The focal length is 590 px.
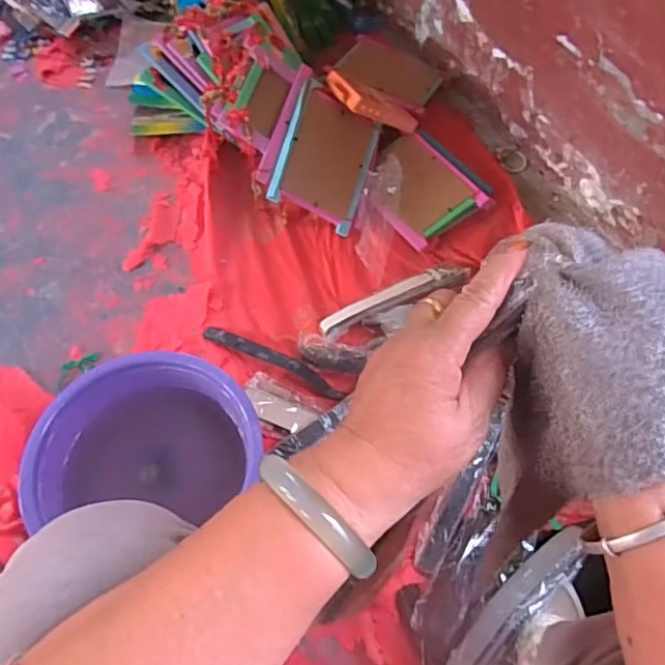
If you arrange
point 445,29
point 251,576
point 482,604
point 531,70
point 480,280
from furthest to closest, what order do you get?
point 445,29, point 531,70, point 482,604, point 480,280, point 251,576

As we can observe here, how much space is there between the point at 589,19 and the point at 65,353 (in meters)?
0.944

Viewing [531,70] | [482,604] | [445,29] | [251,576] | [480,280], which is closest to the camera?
[251,576]

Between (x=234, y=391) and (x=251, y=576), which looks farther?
(x=234, y=391)

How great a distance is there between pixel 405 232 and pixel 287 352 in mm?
297

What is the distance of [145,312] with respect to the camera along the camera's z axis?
97.6 centimetres

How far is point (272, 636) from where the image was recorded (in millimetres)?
257

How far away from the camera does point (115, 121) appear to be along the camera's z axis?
1.199m

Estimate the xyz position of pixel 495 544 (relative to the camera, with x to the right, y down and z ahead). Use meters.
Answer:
(0.209, 0.271, 0.739)

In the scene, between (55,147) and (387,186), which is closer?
(387,186)

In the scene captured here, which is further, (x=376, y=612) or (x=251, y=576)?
(x=376, y=612)

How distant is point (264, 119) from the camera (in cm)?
101.3

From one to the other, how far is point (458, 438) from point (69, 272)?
0.915 meters

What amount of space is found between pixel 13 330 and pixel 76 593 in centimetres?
76.8

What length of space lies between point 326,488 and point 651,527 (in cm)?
14.3

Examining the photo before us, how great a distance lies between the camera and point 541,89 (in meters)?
1.013

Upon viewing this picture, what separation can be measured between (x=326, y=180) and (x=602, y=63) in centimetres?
45.9

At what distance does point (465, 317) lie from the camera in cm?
28.0

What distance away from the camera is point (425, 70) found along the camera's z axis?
124.0 centimetres

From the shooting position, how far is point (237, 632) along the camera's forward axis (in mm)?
249

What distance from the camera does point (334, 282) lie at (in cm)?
99.1

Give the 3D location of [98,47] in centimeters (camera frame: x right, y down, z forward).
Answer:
(-50.6, -61.9, 129.6)

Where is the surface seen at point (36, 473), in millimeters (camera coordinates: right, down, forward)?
(-368, 177, 739)
